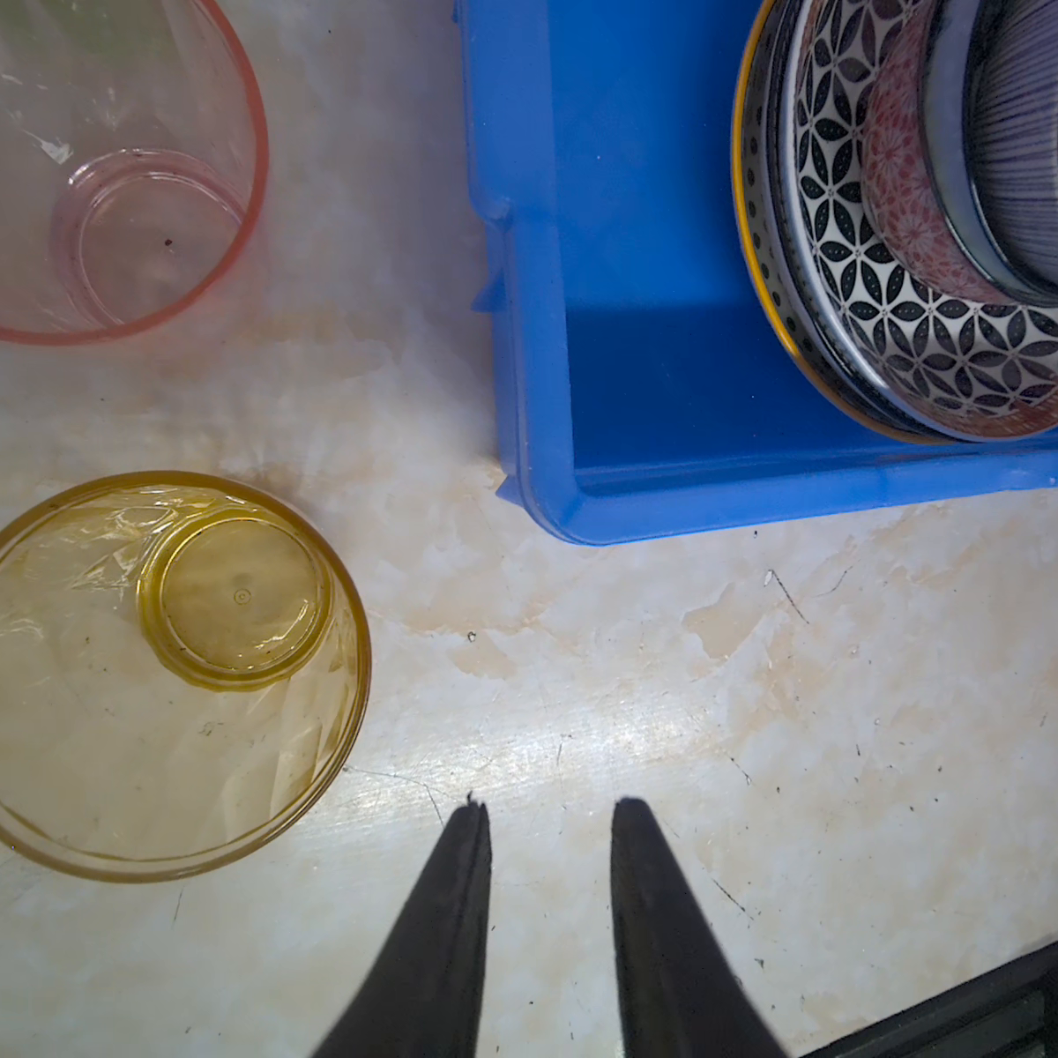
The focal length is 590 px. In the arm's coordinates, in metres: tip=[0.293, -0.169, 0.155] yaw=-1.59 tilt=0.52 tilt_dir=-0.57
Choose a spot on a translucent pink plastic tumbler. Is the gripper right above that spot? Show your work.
Translucent pink plastic tumbler: at (16, 152)
Where the gripper would land: (430, 635)
Error right in the picture: about -0.129 m
Error up in the picture: about 0.153 m
Picture right, in the arm's axes = (cos(yaw), sin(yaw)) = (cos(-1.59), sin(-1.59)) = (-0.019, -1.000)
Picture up, in the arm's axes = (-sin(yaw), cos(yaw)) = (1.000, -0.019)
Move = error right * picture right + error up * picture up = -0.129 * (-0.019, -1.000) + 0.153 * (1.000, -0.019) = (0.155, 0.126) m
Goal = tip + move = (0.293, -0.169) + (0.155, 0.126) = (0.448, -0.043) m
Length of the move = sqrt(0.155^2 + 0.126^2) = 0.200 m
Lined up (within 0.02 m)? 0.200 >= 0.02, so no
